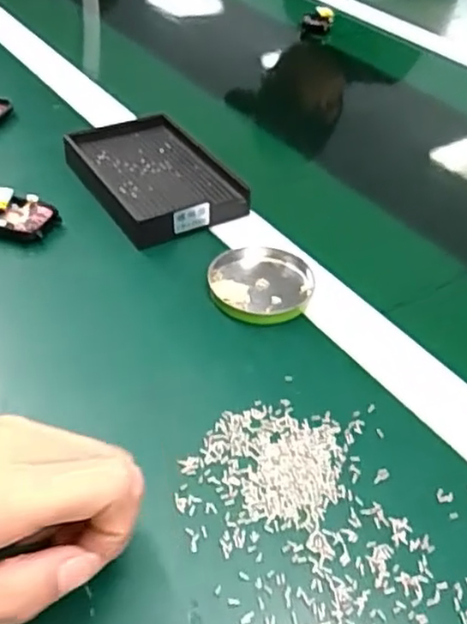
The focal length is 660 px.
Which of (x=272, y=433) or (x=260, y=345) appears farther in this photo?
(x=260, y=345)

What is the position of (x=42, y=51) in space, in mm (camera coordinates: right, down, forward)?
(-210, -288, 728)

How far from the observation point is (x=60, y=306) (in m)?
0.41

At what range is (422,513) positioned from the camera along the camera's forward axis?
0.30 metres

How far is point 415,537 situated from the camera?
0.973 feet

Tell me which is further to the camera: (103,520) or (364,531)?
(364,531)

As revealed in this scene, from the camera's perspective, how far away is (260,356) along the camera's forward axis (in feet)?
1.25

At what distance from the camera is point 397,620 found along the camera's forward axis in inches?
10.64

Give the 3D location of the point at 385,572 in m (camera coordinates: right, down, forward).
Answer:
(0.065, 0.111, 0.285)

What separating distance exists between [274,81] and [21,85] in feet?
2.75

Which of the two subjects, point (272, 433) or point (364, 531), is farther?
point (272, 433)

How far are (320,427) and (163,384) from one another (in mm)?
88

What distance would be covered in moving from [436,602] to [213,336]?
0.18 meters

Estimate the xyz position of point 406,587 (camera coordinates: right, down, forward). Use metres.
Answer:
(0.073, 0.115, 0.280)

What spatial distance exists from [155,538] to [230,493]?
40mm

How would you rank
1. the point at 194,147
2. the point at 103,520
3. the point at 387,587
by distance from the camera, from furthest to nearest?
1. the point at 194,147
2. the point at 387,587
3. the point at 103,520

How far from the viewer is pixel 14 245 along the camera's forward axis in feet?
1.44

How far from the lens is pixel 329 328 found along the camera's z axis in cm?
39.8

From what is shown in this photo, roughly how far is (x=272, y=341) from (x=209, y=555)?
13.8 cm

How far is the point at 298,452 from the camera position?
32.6 cm

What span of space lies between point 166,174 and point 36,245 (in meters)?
0.11

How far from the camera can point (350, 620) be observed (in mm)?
270

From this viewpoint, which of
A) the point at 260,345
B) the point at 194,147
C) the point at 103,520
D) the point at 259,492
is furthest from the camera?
the point at 194,147
